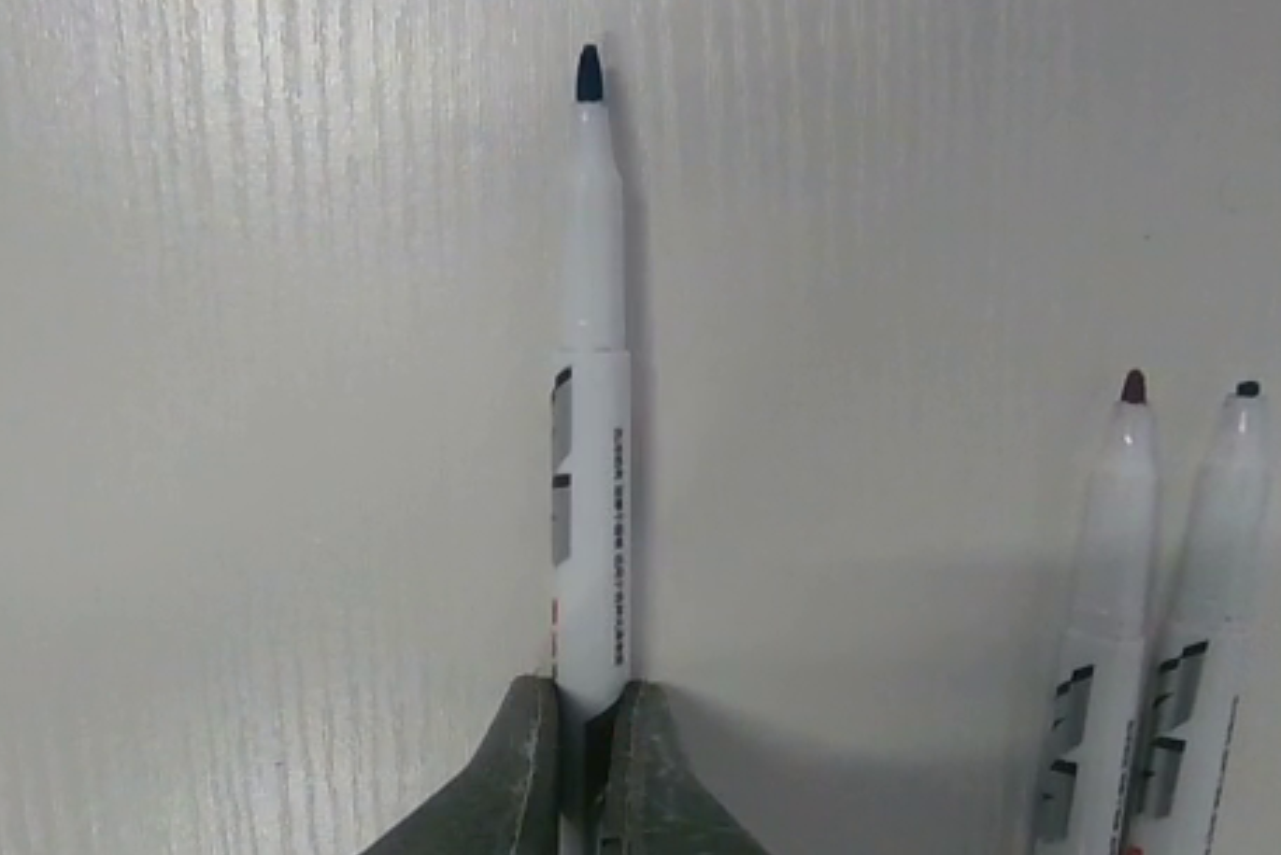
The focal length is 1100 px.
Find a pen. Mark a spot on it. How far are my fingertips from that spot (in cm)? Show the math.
Where the fingertips would meet: at (656, 715), depth ≈ 14.9 cm
Pen: at (1083, 772), depth ≈ 14.3 cm
Forward = object depth − fingertip depth = 14.3 − 14.9 = -0.6 cm
Right of the fingertips ≈ 5.6 cm
Down from the fingertips ≈ 0.7 cm
Straight-line distance = √(forward² + right² + down²) = √((-0.6)² + 5.6² + 0.7²) = 5.7 cm
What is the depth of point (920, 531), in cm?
14.2
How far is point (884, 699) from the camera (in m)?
0.147
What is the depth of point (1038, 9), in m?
0.129
